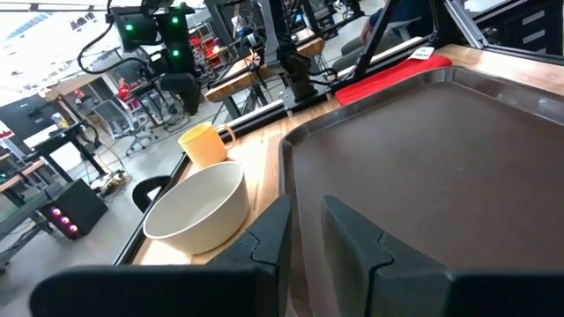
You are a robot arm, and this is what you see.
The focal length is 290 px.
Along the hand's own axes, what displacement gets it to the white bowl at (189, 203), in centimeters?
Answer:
17.8 centimeters to the left, 18.6 centimeters down and 34.6 centimeters forward
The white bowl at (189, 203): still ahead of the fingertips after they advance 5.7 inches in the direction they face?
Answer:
yes
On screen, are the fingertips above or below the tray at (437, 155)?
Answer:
below
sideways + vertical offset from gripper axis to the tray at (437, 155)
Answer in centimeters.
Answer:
18.5 centimeters to the right and 6.2 centimeters down
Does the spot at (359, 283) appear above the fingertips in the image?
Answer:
no
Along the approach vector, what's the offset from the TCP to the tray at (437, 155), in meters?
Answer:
~0.248 meters
